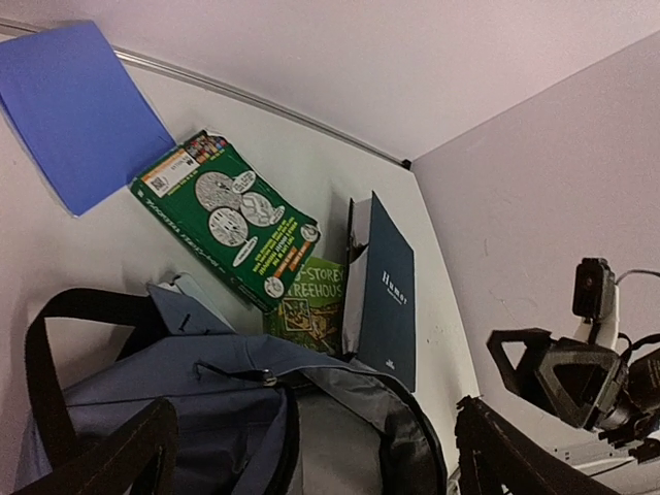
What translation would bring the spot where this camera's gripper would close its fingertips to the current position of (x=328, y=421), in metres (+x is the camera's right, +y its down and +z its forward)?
(0.007, 0.139, 0.246)

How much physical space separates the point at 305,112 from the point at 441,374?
58.4 centimetres

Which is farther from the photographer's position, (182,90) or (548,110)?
(548,110)

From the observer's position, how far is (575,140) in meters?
0.67

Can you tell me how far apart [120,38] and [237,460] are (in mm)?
510

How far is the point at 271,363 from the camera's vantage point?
0.29 metres

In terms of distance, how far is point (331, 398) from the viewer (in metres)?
0.35

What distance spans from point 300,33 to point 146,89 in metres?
0.24

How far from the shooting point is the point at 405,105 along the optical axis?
0.70 m

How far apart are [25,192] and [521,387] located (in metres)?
0.48

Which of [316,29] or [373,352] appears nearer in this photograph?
[373,352]

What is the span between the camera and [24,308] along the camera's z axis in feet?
0.69

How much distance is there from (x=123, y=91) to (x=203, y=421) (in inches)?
14.12

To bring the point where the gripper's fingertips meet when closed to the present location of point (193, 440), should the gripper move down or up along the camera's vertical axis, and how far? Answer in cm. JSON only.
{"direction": "down", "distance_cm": 9.9}

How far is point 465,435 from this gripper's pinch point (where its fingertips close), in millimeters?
43

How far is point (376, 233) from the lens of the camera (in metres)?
0.52

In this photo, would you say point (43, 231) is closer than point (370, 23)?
Yes

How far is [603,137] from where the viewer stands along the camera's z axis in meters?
0.62

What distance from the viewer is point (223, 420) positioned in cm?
24.3

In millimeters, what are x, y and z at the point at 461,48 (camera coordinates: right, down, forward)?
(261, -357, 552)

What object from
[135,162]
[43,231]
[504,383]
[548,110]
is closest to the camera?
[43,231]

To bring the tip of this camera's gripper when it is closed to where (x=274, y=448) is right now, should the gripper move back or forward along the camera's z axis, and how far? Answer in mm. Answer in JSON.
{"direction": "forward", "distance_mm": 118}

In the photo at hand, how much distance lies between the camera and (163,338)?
253mm

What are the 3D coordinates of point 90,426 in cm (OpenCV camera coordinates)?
(-15.9, 12.7, 18.2)

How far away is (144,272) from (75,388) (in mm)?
137

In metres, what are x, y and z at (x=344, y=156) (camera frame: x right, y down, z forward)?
(0.047, -0.167, 0.677)

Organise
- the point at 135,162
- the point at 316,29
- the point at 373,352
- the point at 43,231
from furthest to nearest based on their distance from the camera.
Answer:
the point at 316,29
the point at 373,352
the point at 135,162
the point at 43,231
